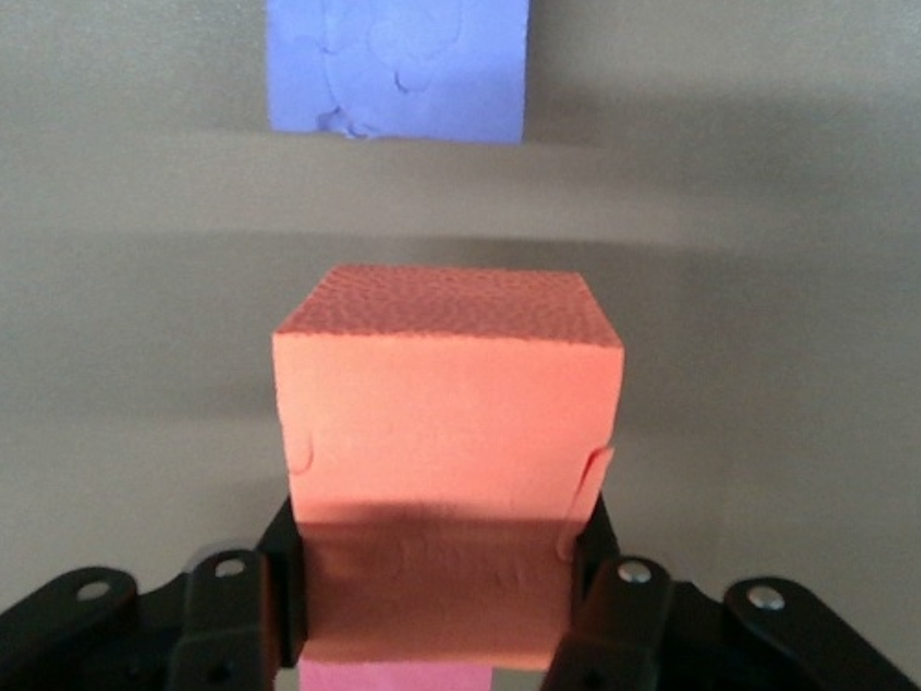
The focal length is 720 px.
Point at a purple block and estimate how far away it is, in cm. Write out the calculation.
Position in the image: (400, 4)
Edge pixels: (266, 1), (530, 12)
Apparent span = sqrt((530 - 266)**2 + (12 - 1)**2) = 264 px
Real span ~ 6.2 cm
Distance from the camera = focal length * real span / apparent span = 720 * 6.2 / 264 = 16.9 cm
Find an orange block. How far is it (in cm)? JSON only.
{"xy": [443, 432], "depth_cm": 12.1}
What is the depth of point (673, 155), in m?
0.235
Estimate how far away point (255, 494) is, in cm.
26.8
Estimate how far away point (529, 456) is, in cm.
12.3
